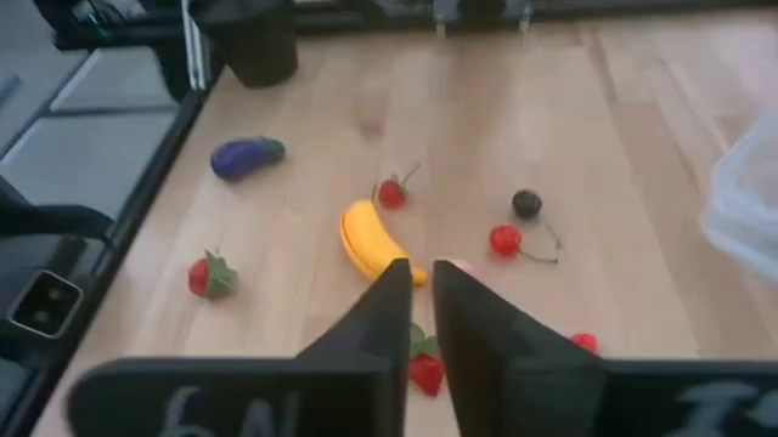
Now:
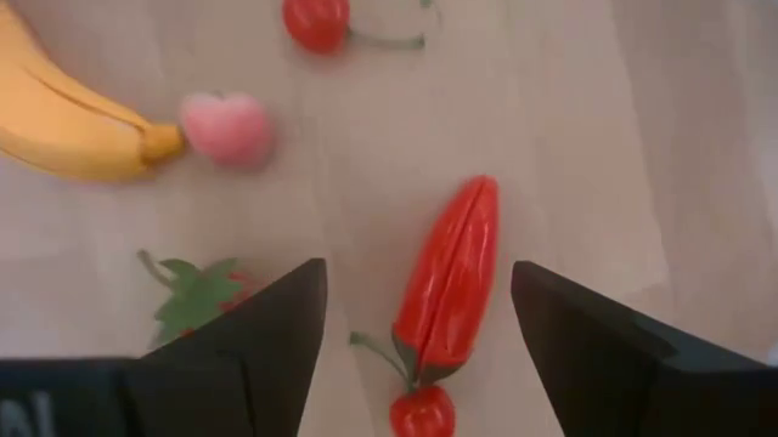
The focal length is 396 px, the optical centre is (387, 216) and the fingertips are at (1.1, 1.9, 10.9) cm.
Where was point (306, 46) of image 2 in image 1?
[497, 251]
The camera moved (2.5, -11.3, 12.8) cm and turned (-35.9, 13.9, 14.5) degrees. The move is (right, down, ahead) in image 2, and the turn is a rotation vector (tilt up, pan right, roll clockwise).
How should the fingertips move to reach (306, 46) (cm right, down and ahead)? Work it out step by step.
Match in image 1: (497, 251)
Lens distortion: small
With the camera's turn undone = (497, 251) rotated by (35.9, -13.9, -14.5) degrees = (377, -37)
Shift in y = -37 - 46 = -83 px
Pixels from centre = -37 - 216 = -253 px
Depth = (focal length · move down - pixels from centre · move ahead) / shift = (396 · (-11.3) - (-253) · 12.8) / (-83) = (-4474.8 - (-3238.4)) / (-83) = -1236.4 / (-83) = 14.9 cm
Right of the camera = (x - centre x) · depth / focal length = (306 - 387) · 14.9 / 396 = -3.0 cm
Down from the camera = (y - centre y) · depth / focal length = (46 - 216) · 14.9 / 396 = -6.4 cm
Offset = (right, down, depth) - fingertips = (-3.0, -6.4, 14.9) - (1.1, 1.9, 10.9) = (-4.1, -8.3, 4.0) cm
If I closed now, would that point be between the fingertips? no
